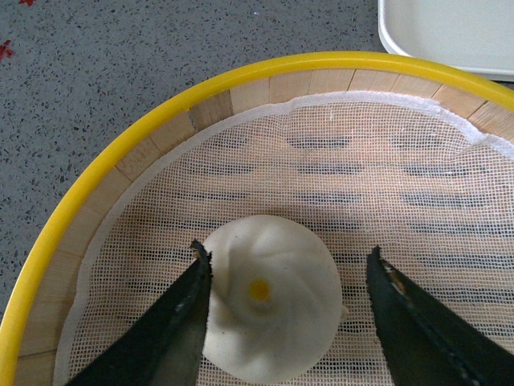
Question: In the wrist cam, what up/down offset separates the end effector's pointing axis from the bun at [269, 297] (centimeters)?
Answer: 0.6 cm down

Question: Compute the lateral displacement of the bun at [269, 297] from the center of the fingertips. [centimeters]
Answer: 0.5 cm to the left

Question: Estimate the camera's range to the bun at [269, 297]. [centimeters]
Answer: 9.8 cm

